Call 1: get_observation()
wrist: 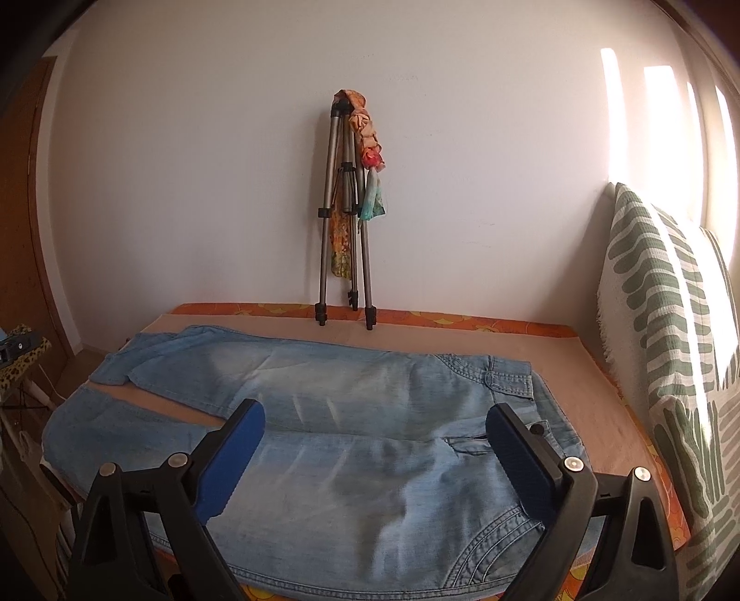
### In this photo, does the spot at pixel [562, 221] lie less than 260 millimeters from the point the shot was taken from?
Nope.

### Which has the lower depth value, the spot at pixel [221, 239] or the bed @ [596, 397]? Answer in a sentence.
In the comparison between the spot at pixel [221, 239] and the bed @ [596, 397], the closer to the camera is the bed @ [596, 397].

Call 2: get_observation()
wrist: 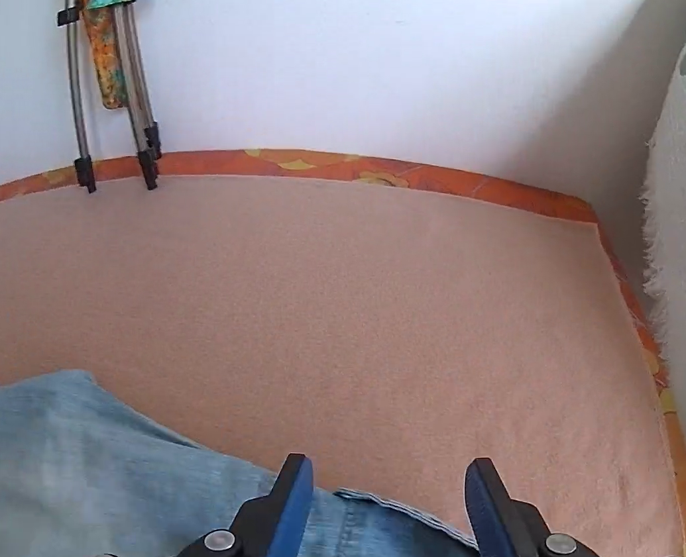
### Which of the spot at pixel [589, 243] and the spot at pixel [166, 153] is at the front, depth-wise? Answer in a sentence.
Comparing how far the spot at pixel [589, 243] and the spot at pixel [166, 153] are from the camera, the nearer is the spot at pixel [589, 243].

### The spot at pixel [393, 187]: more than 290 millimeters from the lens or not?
Yep.

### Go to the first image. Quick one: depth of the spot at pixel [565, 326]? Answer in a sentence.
The spot at pixel [565, 326] has a depth from the camera of 689 millimeters.

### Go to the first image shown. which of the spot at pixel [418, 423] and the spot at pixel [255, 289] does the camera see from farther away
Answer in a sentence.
Measured from the camera, the farther of the spot at pixel [418, 423] and the spot at pixel [255, 289] is the spot at pixel [255, 289].

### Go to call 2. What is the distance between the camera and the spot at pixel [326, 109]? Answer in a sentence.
The camera sees the spot at pixel [326, 109] at a depth of 477 millimeters.

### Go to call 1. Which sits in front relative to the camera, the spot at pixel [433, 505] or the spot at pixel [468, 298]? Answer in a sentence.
Between the spot at pixel [468, 298] and the spot at pixel [433, 505], the nearer to the camera turns out to be the spot at pixel [433, 505].

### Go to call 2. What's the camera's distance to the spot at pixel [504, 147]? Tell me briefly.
The spot at pixel [504, 147] sits 462 millimeters from the camera.

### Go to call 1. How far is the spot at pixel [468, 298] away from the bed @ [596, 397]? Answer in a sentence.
The Euclidean distance from the spot at pixel [468, 298] to the bed @ [596, 397] measures 401 millimeters.

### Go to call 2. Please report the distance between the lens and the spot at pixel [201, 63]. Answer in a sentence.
The distance between the camera and the spot at pixel [201, 63] comes out to 446 millimeters.

